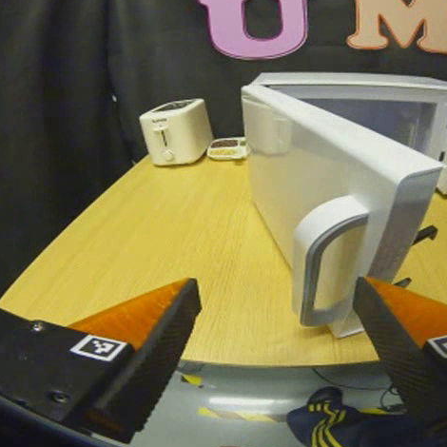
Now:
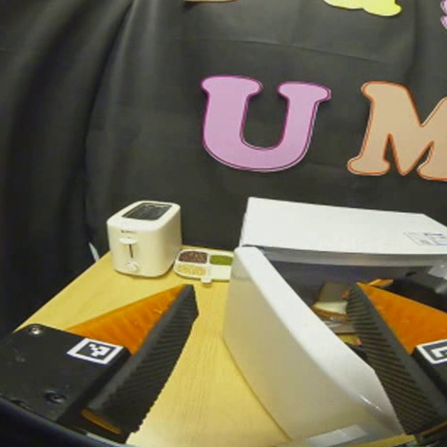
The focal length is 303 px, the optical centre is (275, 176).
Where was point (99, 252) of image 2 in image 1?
[137, 159]
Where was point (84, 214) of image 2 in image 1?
[119, 125]
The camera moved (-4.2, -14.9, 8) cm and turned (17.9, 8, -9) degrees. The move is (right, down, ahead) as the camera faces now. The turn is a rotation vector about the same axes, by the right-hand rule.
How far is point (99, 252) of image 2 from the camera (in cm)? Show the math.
Same point in image 1: (137, 159)
Lens distortion: too large to triangulate
Depth by eye ≈ 75.7 cm
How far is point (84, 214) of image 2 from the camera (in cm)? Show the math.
Same point in image 1: (119, 125)
Lens distortion: too large to triangulate
Depth by eye ≈ 73.0 cm
